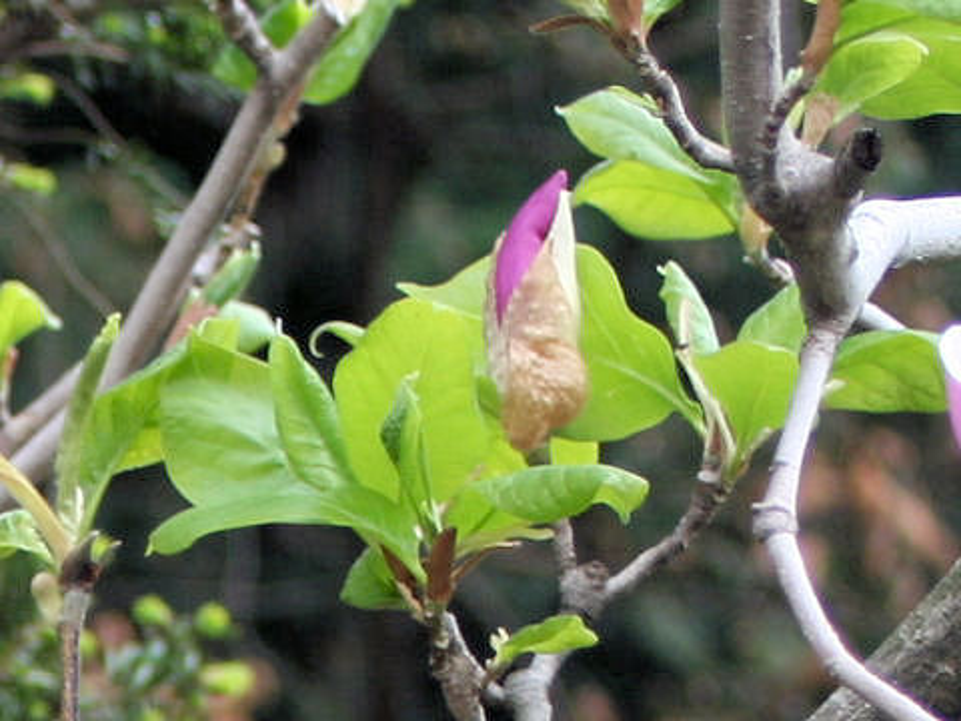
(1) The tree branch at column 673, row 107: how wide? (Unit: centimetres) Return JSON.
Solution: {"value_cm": 0.5}
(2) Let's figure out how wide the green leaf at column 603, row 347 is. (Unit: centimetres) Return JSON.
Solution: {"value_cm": 3.7}
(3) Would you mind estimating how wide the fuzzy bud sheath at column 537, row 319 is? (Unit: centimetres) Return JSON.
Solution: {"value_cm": 2.1}
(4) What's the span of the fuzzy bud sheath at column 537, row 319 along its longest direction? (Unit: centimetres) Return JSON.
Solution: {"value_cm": 6.2}
